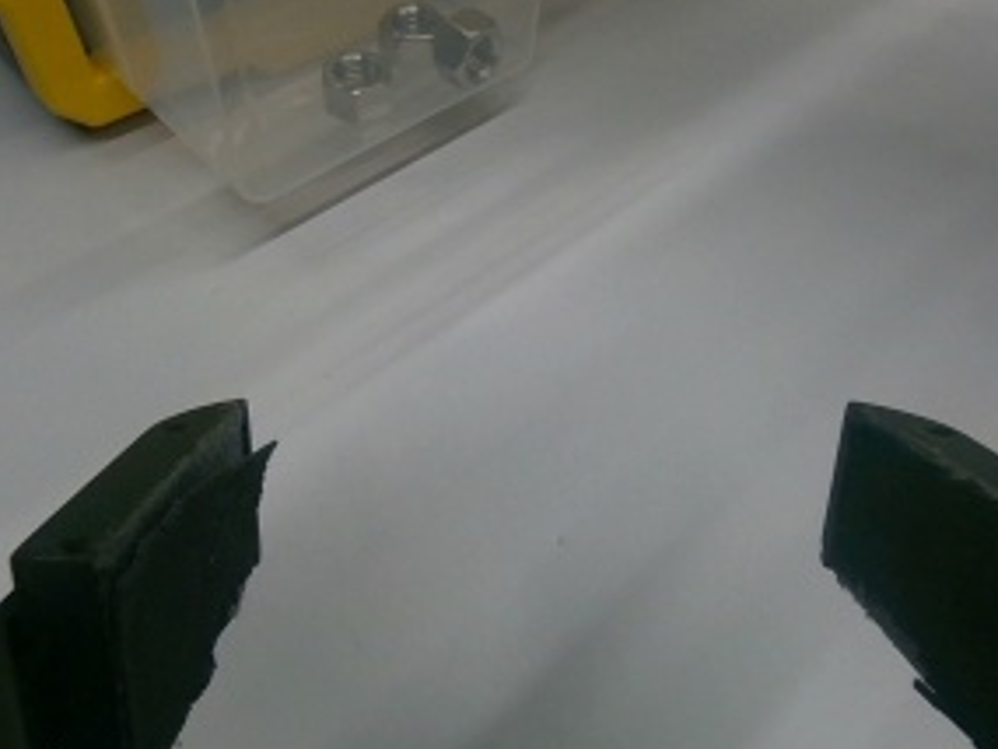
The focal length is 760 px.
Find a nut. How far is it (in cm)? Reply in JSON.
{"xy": [355, 71], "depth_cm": 21.9}
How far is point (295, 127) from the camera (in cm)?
21.5
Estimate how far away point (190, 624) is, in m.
0.08
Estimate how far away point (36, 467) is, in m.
0.20
